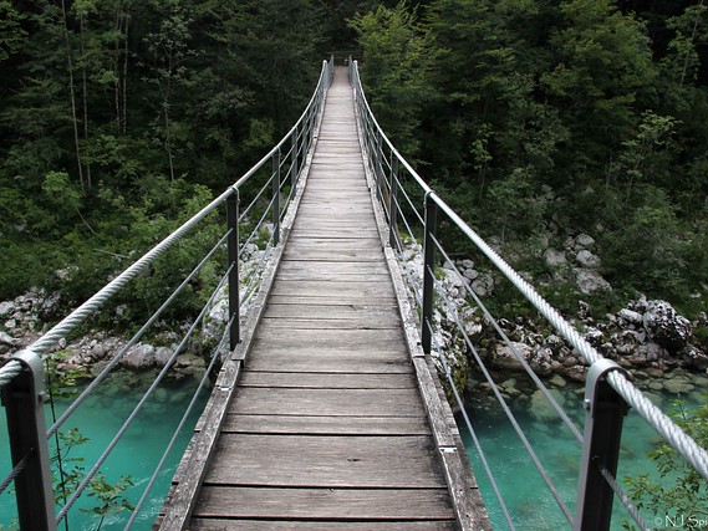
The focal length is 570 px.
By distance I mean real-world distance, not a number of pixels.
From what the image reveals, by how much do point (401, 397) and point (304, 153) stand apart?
7870 mm

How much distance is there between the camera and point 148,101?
57.7 ft

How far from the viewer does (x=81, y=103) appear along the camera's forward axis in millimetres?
17077

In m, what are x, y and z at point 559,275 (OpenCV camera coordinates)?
(5.32, 0.26, 15.03)

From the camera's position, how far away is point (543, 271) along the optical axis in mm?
15129

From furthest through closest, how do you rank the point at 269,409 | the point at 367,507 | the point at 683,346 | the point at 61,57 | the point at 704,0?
1. the point at 704,0
2. the point at 61,57
3. the point at 683,346
4. the point at 269,409
5. the point at 367,507

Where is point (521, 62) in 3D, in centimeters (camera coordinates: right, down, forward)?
(518, -626, 1786)

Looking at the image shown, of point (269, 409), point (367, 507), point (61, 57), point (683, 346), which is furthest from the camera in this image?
point (61, 57)

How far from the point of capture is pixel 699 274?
1540 centimetres

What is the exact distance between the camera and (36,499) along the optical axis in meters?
1.24

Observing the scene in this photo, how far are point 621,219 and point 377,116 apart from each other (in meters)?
7.64

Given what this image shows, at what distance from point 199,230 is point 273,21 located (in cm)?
705

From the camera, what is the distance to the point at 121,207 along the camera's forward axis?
47.5 ft

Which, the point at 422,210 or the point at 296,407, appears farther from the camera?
the point at 422,210

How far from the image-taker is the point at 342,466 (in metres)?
2.50

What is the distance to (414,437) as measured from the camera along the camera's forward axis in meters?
2.75

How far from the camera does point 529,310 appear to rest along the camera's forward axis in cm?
1364

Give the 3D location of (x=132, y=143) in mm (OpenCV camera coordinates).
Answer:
(-6503, -3579, 16643)

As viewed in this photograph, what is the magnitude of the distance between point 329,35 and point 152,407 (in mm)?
25699

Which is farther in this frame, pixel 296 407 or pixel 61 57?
pixel 61 57

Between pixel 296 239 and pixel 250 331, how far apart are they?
8.08ft

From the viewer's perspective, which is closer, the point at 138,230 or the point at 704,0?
the point at 138,230

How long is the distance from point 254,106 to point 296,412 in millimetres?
15734
